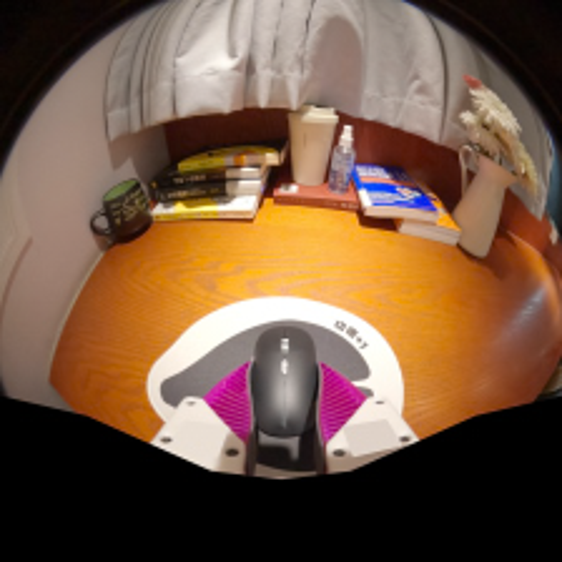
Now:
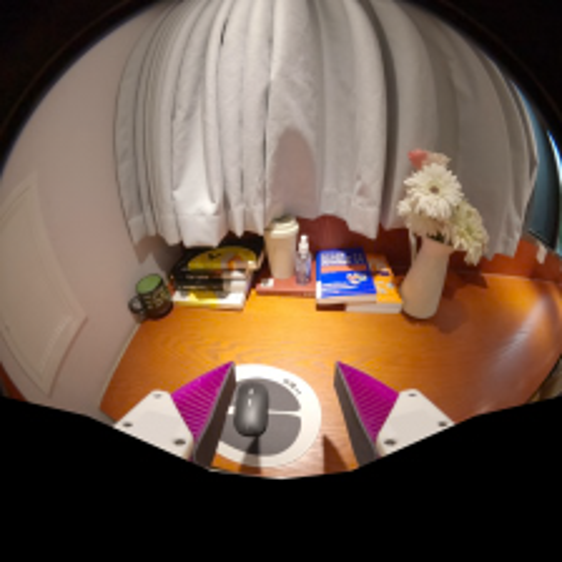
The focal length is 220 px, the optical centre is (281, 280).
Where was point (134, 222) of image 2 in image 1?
[115, 114]
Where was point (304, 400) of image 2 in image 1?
[374, 357]
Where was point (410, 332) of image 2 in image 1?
[471, 269]
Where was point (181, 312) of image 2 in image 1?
[163, 228]
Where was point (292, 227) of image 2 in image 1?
[331, 114]
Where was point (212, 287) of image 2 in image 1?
[209, 190]
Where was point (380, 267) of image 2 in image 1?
[425, 190]
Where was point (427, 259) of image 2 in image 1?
[489, 184]
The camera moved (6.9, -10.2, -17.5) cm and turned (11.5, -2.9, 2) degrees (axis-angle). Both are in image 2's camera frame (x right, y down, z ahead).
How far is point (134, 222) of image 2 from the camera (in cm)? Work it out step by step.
Match in image 1: (115, 114)
Lens distortion: too large to triangulate
Depth by eye: about 45.7 cm
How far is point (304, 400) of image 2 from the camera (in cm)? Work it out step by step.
Match in image 1: (374, 357)
Lens distortion: too large to triangulate
Depth by eye: about 35.7 cm
